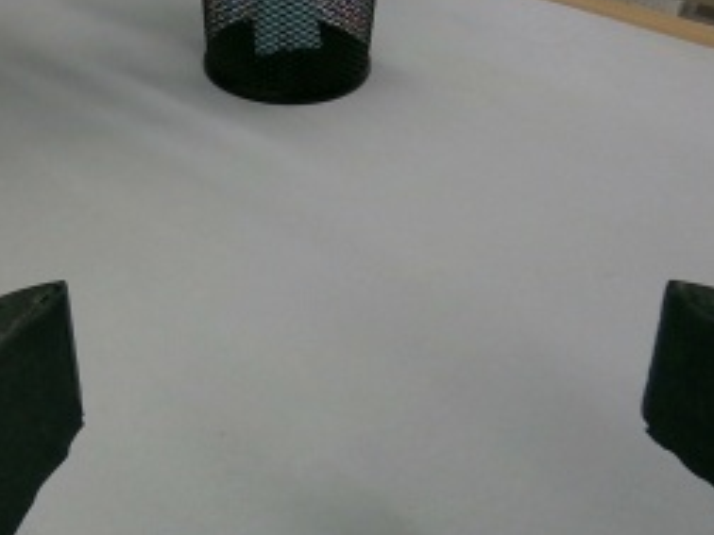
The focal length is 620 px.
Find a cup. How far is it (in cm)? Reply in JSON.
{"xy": [293, 12], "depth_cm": 25.7}
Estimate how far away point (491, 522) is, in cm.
14.7
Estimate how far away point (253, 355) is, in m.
0.180
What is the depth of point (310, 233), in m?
0.219
